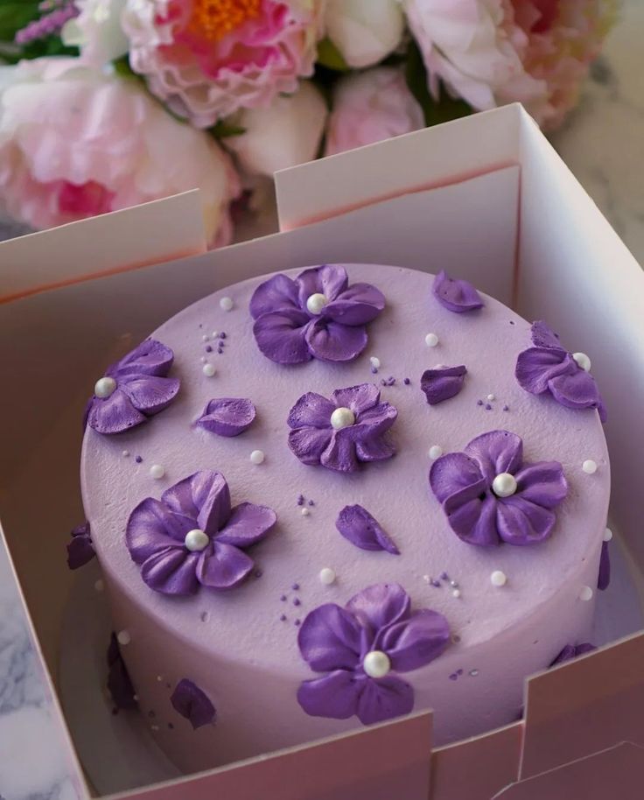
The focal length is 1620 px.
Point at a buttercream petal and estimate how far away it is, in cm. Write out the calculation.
Location: (330, 639)
Opposite edges: (324, 605), (336, 669)
Span in pixels = √((336 - 324)² + (669 - 605)²) = 65 px
Real span ≈ 2.0 cm
Depth = focal length · real span / span in pixels = 1620 · 2.0 / 65 = 49.8 cm
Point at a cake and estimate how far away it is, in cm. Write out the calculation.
Location: (340, 508)
Opposite edges: (104, 583), (598, 425)
Span in pixels = √((598 - 104)² + (583 - 425)²) = 519 px
Real span ≈ 17.1 cm
Depth = focal length · real span / span in pixels = 1620 · 17.1 / 519 = 53.4 cm
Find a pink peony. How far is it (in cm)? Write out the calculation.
Location: (371, 109)
Opposite edges: (326, 134), (409, 90)
Span in pixels = √((409 - 326)² + (134 - 90)²) = 94 px
Real span ≈ 3.8 cm
Depth = focal length · real span / span in pixels = 1620 · 3.8 / 94 = 65.5 cm
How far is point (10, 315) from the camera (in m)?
0.604
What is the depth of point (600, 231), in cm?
58.3
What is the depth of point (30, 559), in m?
0.638
